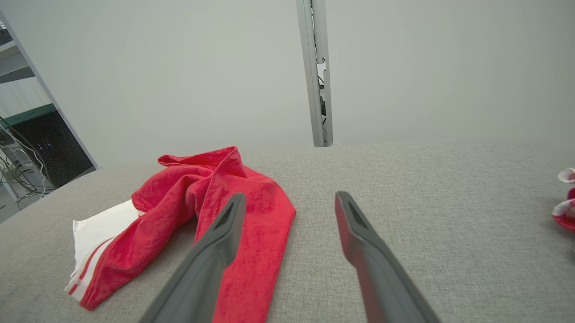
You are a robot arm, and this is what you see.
- i need the depth for the surface at x=203, y=34
[centimeters] Roughly is fine.
= 62
- How far from the camera would you say the surface at x=440, y=304 is (centimeters)? Roughly is fine.
= 16
- How far are the surface at x=440, y=304 and the surface at x=103, y=121 from each other (centimeters)? Roughly is fine.
= 111
- Give me the direct distance from the surface at x=70, y=150 to the surface at x=203, y=34. [centimeters] Roughly is fine.
= 148
- The surface at x=126, y=157 — depth (centimeters)? Roughly is fine.
= 91
